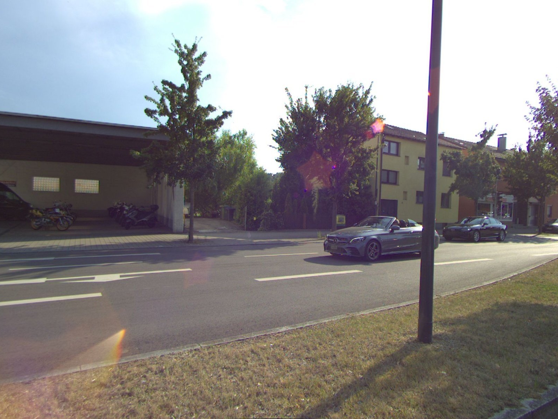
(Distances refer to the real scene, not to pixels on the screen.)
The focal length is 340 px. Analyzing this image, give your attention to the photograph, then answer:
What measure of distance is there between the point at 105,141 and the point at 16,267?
13.6 m

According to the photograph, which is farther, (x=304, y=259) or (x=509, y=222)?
(x=509, y=222)

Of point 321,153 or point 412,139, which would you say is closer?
point 321,153

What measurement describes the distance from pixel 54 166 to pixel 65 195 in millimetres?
2616

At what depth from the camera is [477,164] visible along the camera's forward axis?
24341 mm

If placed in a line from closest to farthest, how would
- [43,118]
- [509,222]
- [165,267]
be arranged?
[165,267]
[43,118]
[509,222]

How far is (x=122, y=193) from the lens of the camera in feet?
112

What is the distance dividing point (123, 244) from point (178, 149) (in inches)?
174

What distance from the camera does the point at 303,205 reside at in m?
23.7

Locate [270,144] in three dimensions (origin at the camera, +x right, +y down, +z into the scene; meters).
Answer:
(-0.50, -3.67, 20.20)

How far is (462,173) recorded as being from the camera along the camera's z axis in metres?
25.1

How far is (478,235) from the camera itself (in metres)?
20.1

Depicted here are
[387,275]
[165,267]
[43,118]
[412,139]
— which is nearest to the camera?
[387,275]

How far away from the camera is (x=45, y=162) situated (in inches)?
1228

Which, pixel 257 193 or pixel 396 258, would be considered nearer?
pixel 396 258

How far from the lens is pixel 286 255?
1093 centimetres

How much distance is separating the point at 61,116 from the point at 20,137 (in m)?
4.66

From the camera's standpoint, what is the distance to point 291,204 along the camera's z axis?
2330cm

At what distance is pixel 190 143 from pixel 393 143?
1880 cm

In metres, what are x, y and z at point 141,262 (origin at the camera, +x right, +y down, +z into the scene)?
(-3.57, 1.33, 8.87)

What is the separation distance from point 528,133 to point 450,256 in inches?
178

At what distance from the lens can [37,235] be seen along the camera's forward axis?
14384mm

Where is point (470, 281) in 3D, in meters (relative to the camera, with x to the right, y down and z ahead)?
(4.13, 1.49, 7.47)
